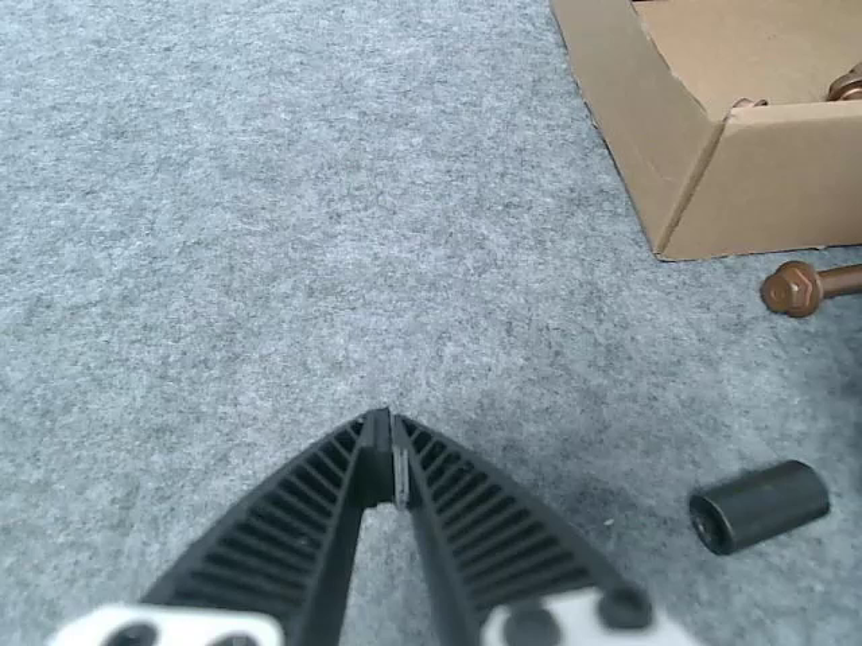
Which side of the image has the cardboard box at (701, 135) in it, left or right?
right
Which side should I shove the sleeve at (761, 505) from, right or left, so it slides out of the frame across the more distant side edge?
right
